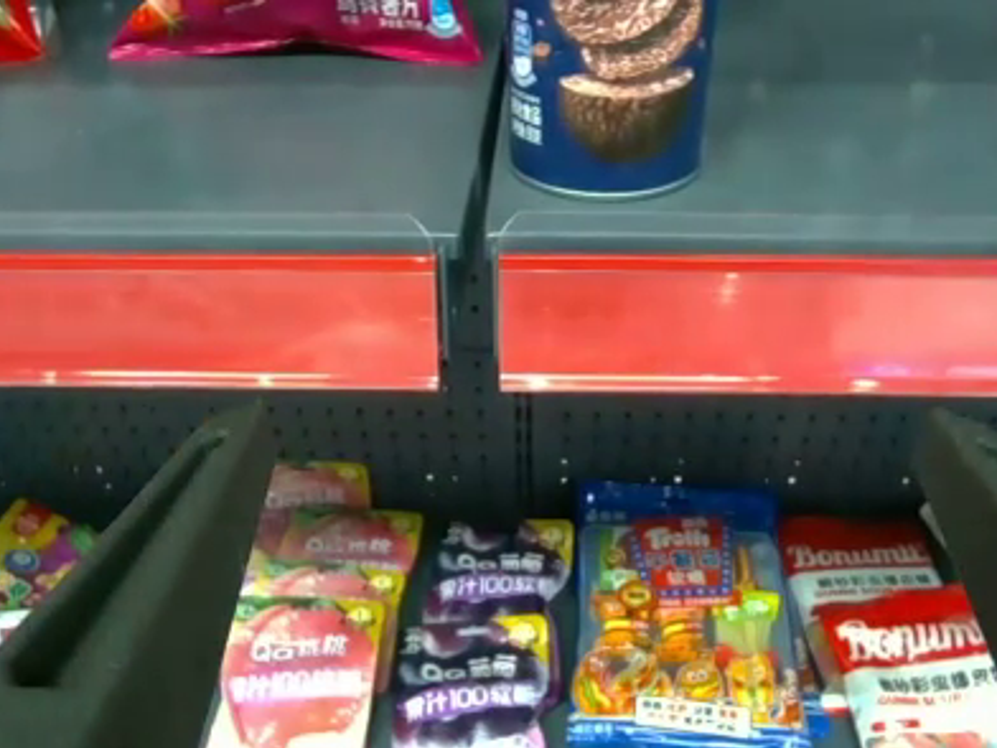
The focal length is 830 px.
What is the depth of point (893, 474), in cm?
71.9
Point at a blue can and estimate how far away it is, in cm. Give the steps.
Position in the image: (609, 54)
Edge pixels: (509, 99), (705, 99)
Apparent size = 705 − 509 = 196 px
Real size ≈ 6.0 cm
Depth = focal length × real size / apparent size = 830 × 6.0 / 196 = 25.4 cm
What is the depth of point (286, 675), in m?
0.574
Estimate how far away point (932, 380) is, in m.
0.248
